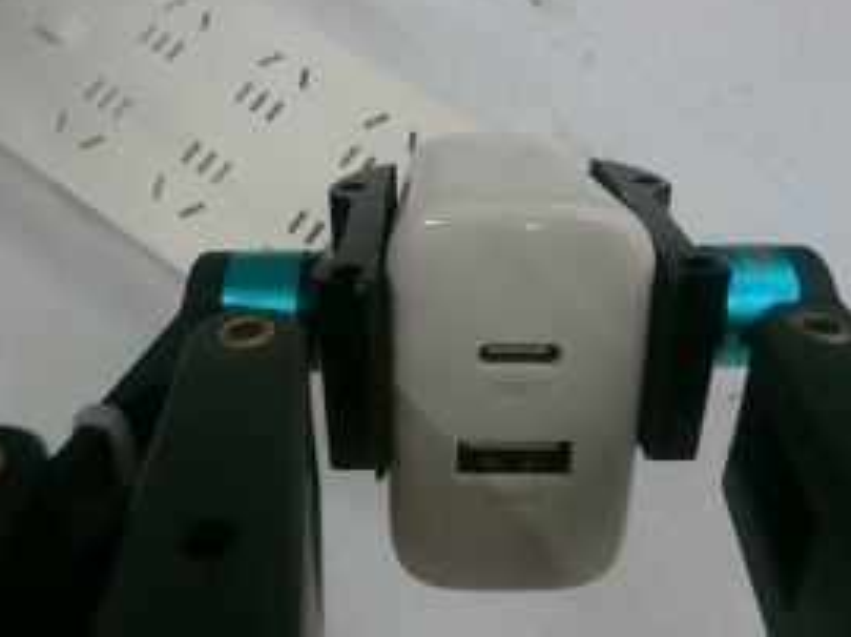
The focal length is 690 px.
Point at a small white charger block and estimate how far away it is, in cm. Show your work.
Location: (518, 253)
Endpoints: (395, 362), (641, 362)
Size in the image = 641 - 395 = 246 px
Actual size: about 2.9 cm
Distance from the camera = focal length * actual size / size in the image = 690 * 2.9 / 246 = 8.1 cm
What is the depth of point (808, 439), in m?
0.061
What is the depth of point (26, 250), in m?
0.231
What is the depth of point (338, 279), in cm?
7.9
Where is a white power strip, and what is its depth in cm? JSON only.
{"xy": [193, 111], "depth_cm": 21.3}
